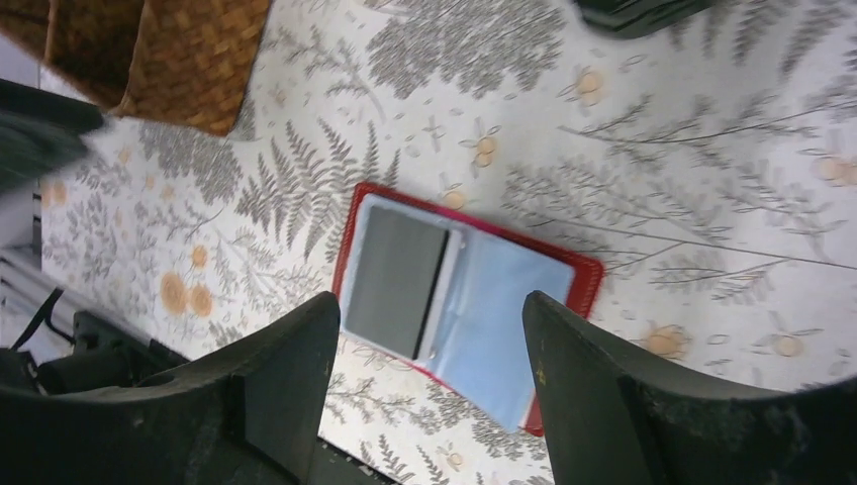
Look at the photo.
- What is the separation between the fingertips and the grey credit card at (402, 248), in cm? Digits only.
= 11.6
